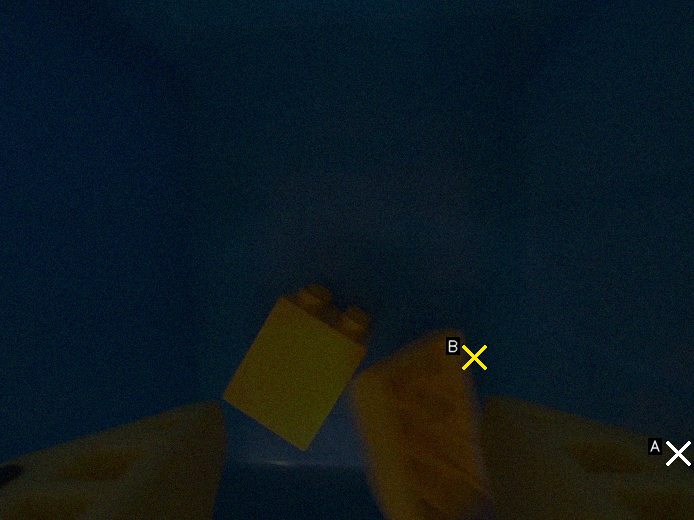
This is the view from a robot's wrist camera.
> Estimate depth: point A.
About 2.5 inches.
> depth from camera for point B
About 6.1 inches.
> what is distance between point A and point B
About 3.6 inches.
